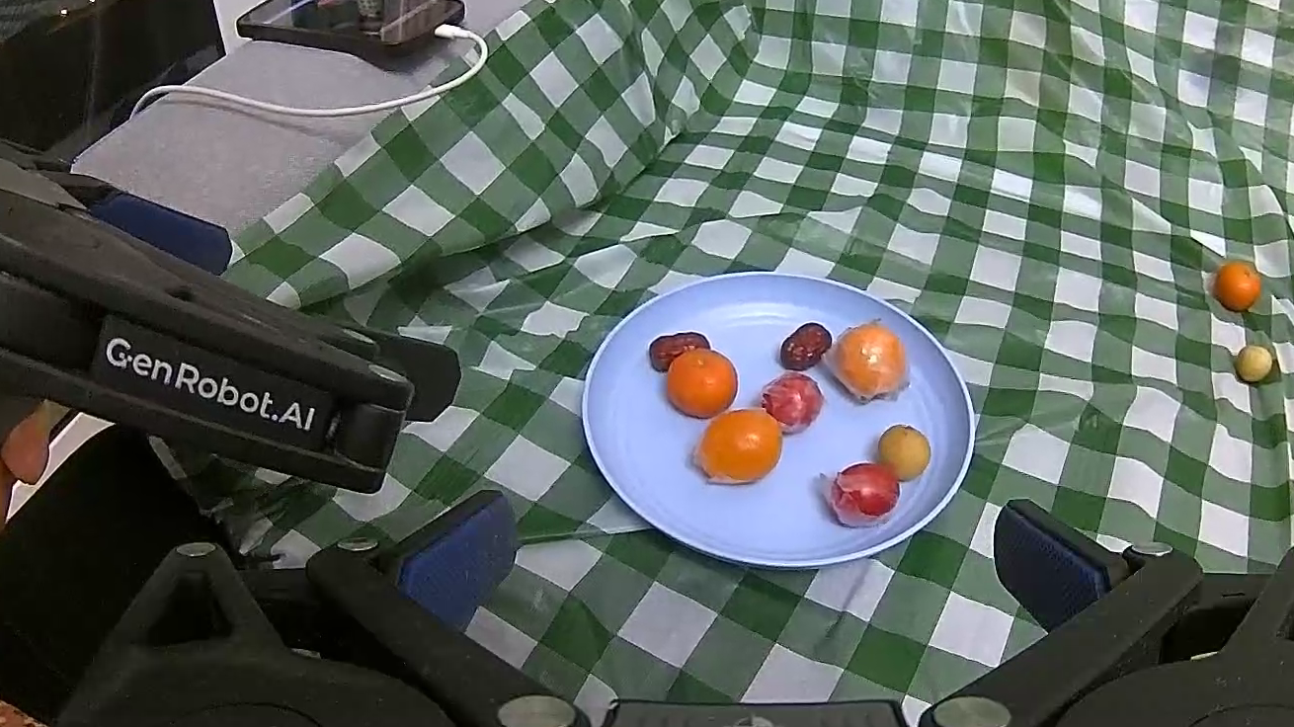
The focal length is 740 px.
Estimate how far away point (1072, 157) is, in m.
0.566
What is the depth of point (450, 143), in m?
0.409
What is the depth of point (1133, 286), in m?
0.485
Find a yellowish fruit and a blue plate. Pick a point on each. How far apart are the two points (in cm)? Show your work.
Yellowish fruit: pixel (1254, 363), depth ≈ 41.2 cm
Blue plate: pixel (644, 486), depth ≈ 34.9 cm
Offset across the image ≈ 39.0 cm
Depth offset = 41.2 − 34.9 = 6.3 cm
Distance = √(offset across the image² + depth offset²) = √(39.0² + 6.3²) = 39.5 cm
